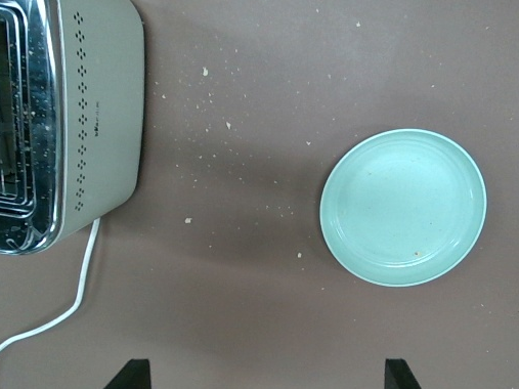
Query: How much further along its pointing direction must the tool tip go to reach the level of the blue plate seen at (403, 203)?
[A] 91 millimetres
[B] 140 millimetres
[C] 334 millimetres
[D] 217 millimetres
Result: [C] 334 millimetres
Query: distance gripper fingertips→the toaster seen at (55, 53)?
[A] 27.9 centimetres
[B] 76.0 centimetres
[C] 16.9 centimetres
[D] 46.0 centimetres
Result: [A] 27.9 centimetres
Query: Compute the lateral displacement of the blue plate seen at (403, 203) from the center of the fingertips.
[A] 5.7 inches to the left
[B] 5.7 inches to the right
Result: [B] 5.7 inches to the right
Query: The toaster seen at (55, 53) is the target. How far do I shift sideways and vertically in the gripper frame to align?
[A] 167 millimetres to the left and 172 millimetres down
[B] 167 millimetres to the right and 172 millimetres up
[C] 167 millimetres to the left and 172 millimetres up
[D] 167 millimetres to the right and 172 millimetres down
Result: [C] 167 millimetres to the left and 172 millimetres up
